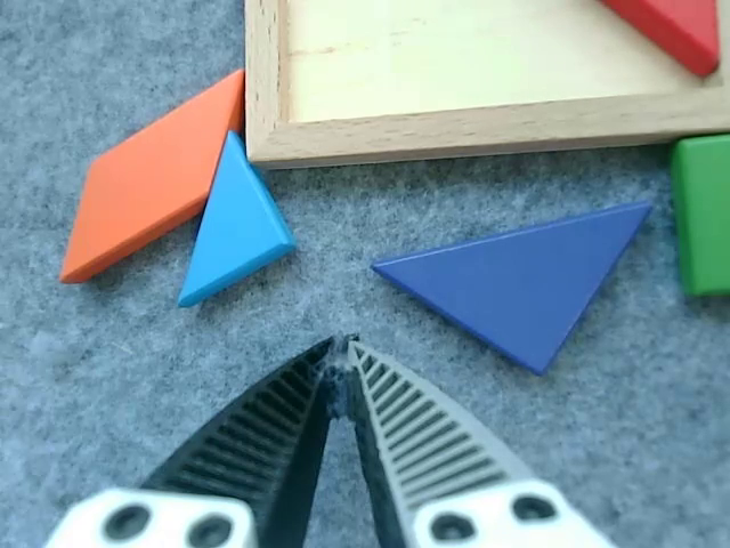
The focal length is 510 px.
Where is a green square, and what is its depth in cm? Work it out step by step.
Location: (702, 211)
Edges: (700, 137), (700, 295)
Size in the image = 295 - 137 = 158 px
True size: about 3.5 cm
Distance = focal length * true size / size in the image = 510 * 3.5 / 158 = 11.3 cm
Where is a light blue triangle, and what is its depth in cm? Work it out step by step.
Location: (234, 225)
Edges: (202, 217), (293, 245)
Size in the image = sqrt((293 - 202)^2 + (245 - 217)^2) = 95 px
True size: about 2.6 cm
Distance = focal length * true size / size in the image = 510 * 2.6 / 95 = 14.0 cm
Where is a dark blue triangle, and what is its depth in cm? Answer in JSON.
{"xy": [519, 281], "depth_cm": 11.9}
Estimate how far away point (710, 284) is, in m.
0.113
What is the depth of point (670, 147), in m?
0.124
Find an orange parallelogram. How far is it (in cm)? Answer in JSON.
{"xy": [147, 177], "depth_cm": 13.7}
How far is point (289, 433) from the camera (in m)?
0.096
